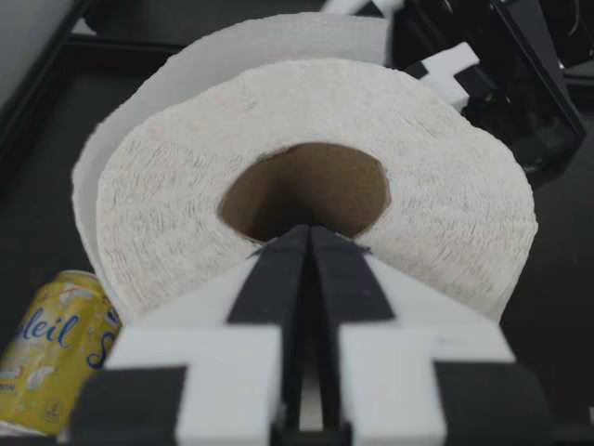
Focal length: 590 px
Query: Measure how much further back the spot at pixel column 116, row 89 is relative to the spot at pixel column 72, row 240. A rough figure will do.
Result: 4 inches
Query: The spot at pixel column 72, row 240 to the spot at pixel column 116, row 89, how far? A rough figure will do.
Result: 6 inches
